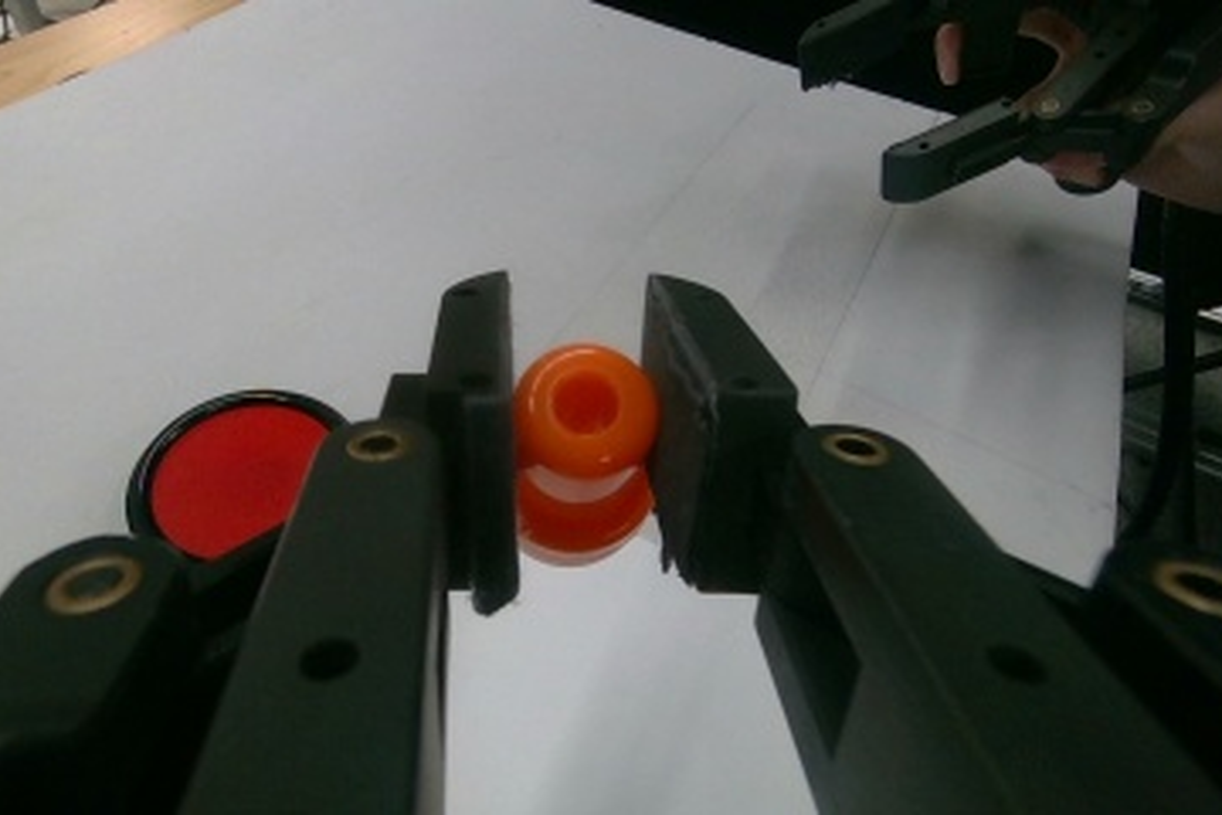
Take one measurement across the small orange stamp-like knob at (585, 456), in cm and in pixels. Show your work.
Physical size ~ 3.2 cm
Opposite edges: (585, 344), (585, 562)
Size in pixels = 562 - 344 = 218 px
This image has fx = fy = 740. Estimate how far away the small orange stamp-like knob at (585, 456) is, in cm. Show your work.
Depth = focal length * physical size / size in pixels = 740 * 3.2 / 218 = 10.9 cm
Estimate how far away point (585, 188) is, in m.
0.35
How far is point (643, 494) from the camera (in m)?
0.11
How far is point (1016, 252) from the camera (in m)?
0.34
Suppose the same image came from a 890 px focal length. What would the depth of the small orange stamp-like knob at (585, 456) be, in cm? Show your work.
Depth = focal length * physical size / size in pixels = 890 * 3.2 / 218 = 13.1 cm
